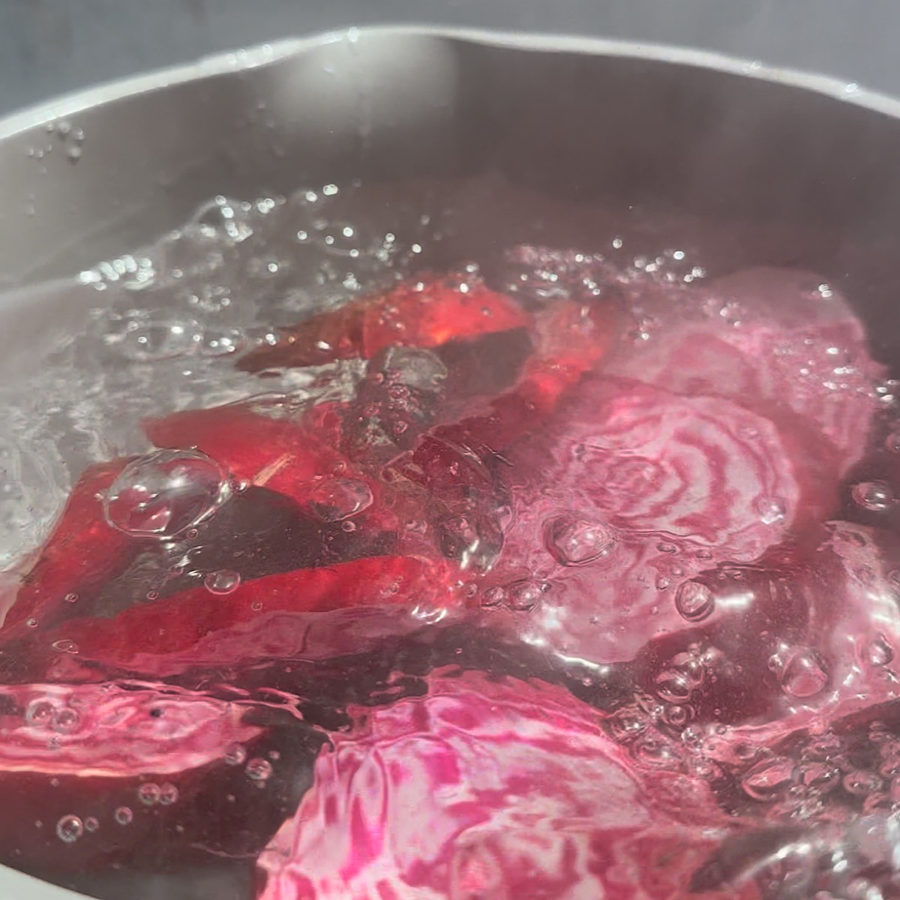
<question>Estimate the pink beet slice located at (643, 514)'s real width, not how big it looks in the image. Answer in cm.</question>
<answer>Looks like 5.8 cm.</answer>
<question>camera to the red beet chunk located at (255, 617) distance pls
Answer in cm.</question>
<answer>19.2 cm, roughly.</answer>
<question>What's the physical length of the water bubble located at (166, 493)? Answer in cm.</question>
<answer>2.0 cm, roughly.</answer>
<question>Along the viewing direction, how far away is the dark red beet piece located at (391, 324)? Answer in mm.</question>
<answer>Looks like 252 mm.</answer>
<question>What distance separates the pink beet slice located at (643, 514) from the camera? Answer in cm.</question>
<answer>That's 21.0 cm.</answer>
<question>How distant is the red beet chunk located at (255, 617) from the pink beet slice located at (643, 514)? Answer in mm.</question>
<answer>My estimate is 64 mm.</answer>
